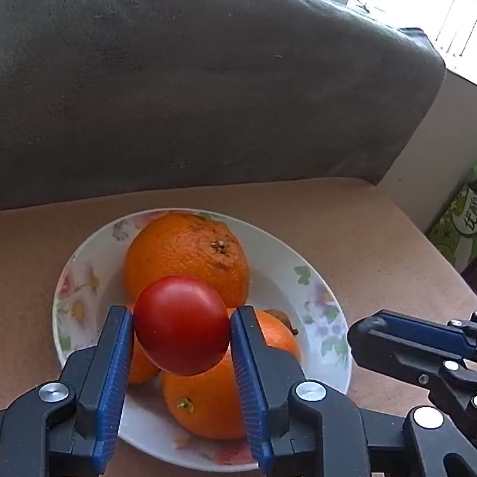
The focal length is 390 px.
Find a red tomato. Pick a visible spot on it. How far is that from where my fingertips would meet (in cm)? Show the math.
Where the fingertips would meet: pixel (182, 318), depth ≈ 13.1 cm
Red tomato: pixel (181, 323), depth ≈ 11.2 cm
Forward = object depth − fingertip depth = 11.2 − 13.1 = -1.9 cm
Right of the fingertips ≈ 0.0 cm
Down from the fingertips ≈ -0.4 cm
Total distance = √(forward² + right² + down²) = √((-1.9)² + 0.0² + (-0.4)²) = 1.9 cm
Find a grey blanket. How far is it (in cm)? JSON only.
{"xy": [66, 66], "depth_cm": 19.5}
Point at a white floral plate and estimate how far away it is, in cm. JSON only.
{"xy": [284, 283], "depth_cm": 26.6}
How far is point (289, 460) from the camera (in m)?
0.065
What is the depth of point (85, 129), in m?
0.233
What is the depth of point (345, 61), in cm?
29.8
